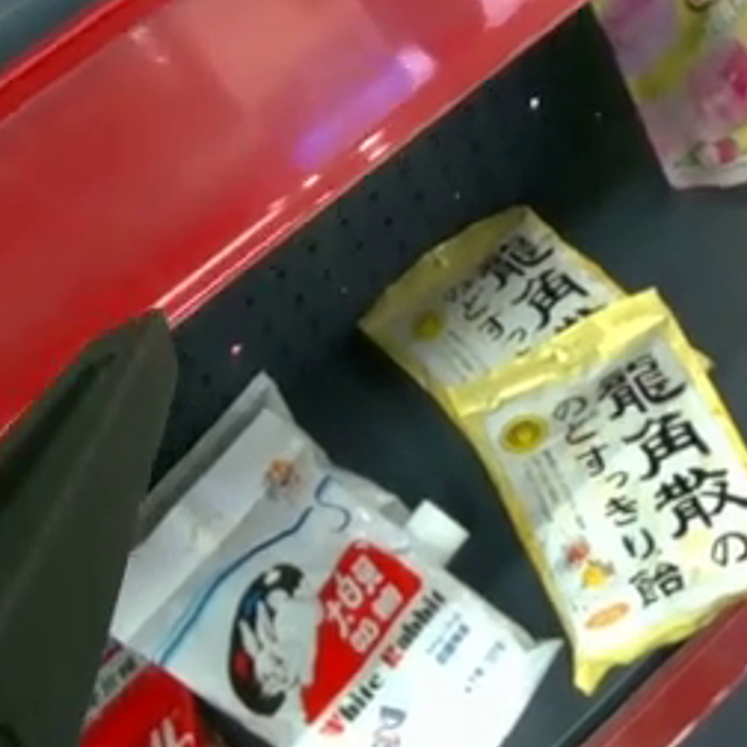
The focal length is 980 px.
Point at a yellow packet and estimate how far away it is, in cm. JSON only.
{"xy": [656, 529], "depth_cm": 49.0}
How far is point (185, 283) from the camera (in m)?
0.145
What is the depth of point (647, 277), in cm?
60.3
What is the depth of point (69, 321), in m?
0.139
